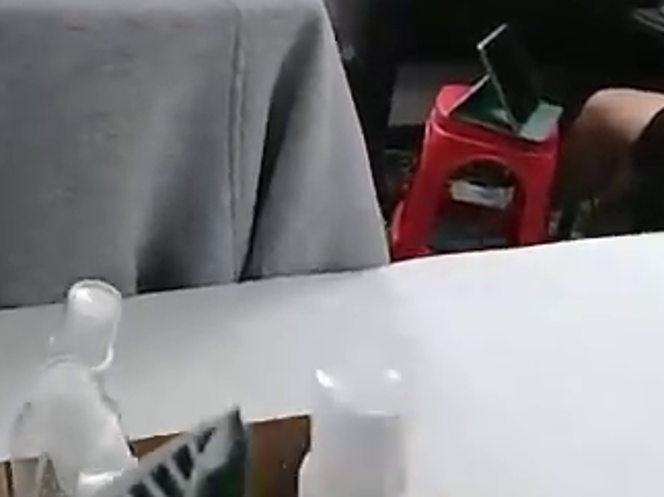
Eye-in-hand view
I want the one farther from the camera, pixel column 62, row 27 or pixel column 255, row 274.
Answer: pixel column 255, row 274
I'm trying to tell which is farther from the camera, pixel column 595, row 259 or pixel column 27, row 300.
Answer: pixel column 595, row 259
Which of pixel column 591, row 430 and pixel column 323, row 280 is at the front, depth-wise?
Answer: pixel column 591, row 430
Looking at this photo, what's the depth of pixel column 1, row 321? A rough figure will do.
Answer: approx. 512 mm
